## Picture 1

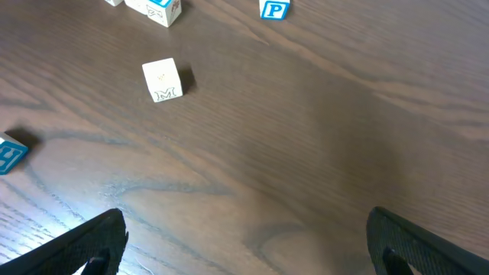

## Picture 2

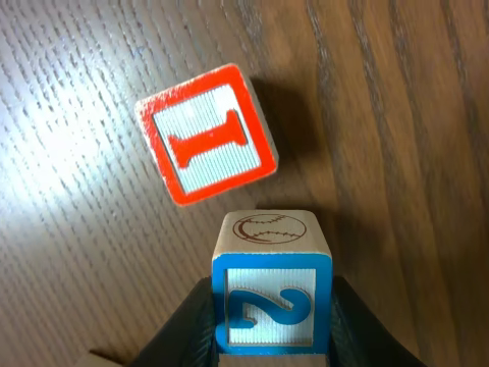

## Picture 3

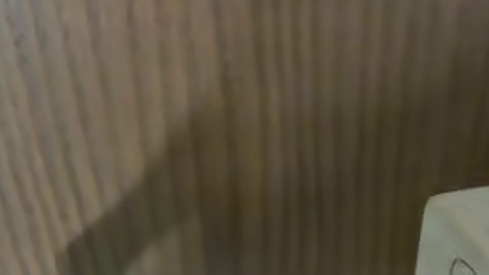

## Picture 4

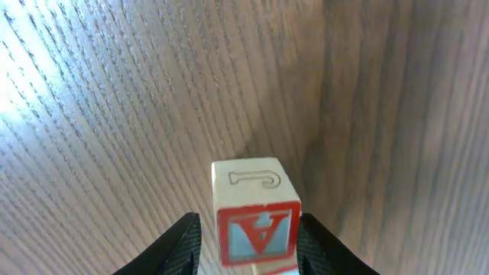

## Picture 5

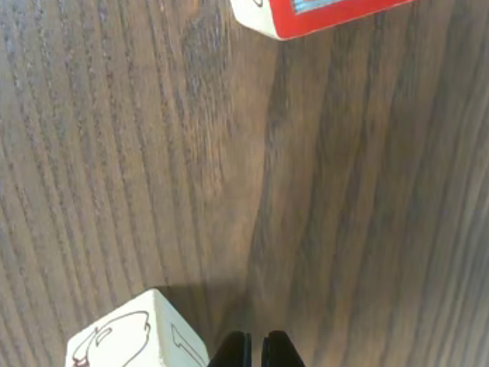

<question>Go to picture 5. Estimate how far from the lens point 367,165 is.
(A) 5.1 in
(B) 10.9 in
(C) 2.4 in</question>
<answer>A</answer>
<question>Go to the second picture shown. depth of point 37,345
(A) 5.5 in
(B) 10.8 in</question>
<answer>A</answer>
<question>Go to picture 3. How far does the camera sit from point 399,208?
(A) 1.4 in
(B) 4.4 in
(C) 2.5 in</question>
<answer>B</answer>
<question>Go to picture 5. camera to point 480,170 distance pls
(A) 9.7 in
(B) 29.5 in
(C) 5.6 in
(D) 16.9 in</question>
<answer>C</answer>
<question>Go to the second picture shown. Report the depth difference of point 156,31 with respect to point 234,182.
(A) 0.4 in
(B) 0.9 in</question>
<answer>B</answer>
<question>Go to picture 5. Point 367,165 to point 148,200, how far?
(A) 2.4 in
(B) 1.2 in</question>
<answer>A</answer>
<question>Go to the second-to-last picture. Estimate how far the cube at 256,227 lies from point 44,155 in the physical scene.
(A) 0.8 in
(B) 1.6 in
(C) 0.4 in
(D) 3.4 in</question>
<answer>D</answer>
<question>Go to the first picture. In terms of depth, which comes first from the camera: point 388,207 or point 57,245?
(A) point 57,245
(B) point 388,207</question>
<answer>A</answer>
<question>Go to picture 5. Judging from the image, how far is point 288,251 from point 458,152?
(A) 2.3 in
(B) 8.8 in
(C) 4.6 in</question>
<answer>A</answer>
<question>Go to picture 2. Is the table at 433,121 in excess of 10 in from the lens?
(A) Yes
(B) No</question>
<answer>B</answer>
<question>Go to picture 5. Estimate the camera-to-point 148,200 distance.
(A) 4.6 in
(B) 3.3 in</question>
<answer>A</answer>
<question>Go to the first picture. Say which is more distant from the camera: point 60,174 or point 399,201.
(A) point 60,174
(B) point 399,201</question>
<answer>B</answer>
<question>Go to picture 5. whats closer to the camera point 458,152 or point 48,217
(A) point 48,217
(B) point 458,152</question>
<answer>A</answer>
